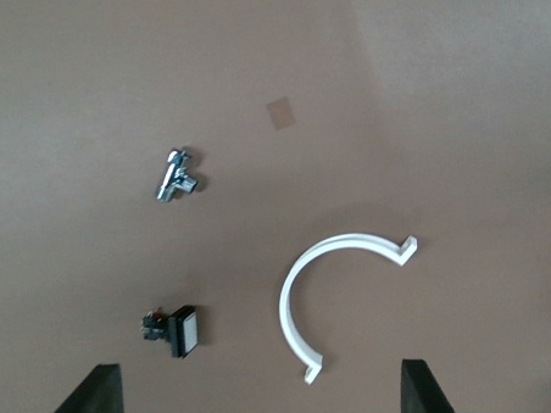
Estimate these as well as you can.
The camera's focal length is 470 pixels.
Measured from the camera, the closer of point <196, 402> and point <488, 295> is point <488, 295>.
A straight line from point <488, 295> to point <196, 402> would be 36.1 cm long.
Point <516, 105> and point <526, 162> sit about 5.8 cm from each other.
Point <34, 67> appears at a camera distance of 52.2 cm.
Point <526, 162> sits 46.2 cm from the camera.
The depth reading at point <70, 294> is 57.4 cm.
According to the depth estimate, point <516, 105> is 45.2 cm from the camera.
